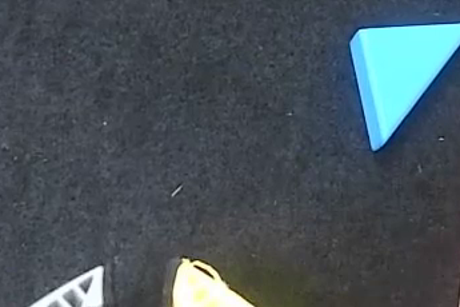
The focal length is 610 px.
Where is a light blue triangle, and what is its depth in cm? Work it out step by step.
Position in the image: (403, 72)
Opposite edges: (353, 34), (426, 90)
Apparent size = √((426 − 353)² + (90 − 34)²) = 92 px
Actual size ≈ 2.5 cm
Distance = focal length × actual size ÷ apparent size = 610 × 2.5 ÷ 92 = 16.6 cm
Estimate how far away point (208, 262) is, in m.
0.16
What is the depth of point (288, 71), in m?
0.17
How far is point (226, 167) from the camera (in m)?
0.16
